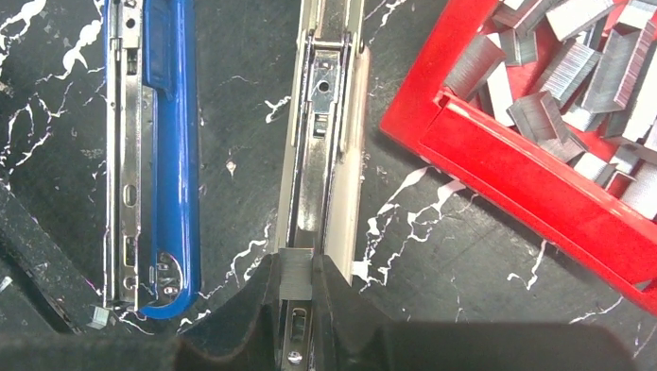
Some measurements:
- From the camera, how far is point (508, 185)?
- 5.6 inches.
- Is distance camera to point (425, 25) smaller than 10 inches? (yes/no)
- Yes.
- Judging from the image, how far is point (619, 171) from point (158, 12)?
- 7.7 inches.
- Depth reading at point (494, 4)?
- 4.2 inches.
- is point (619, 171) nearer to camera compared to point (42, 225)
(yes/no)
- Yes.
